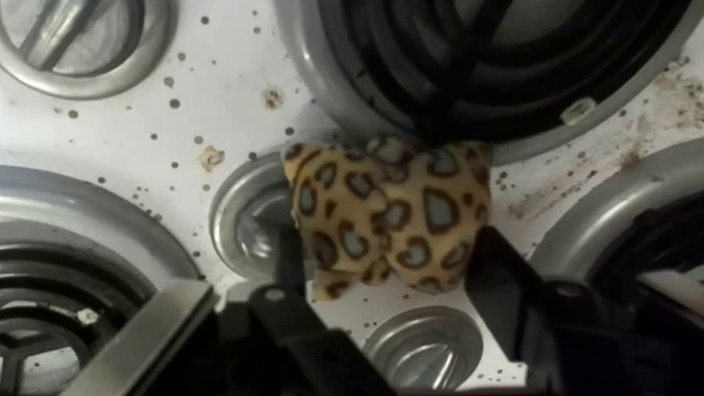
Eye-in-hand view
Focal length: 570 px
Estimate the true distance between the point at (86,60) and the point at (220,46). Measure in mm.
About 37 mm.
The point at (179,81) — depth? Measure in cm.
About 16.4 cm.
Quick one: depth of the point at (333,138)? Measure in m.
About 0.185 m.
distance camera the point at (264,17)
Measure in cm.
About 16.1 cm.
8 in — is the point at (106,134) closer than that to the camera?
Yep.
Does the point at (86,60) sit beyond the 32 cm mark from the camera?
Nope.
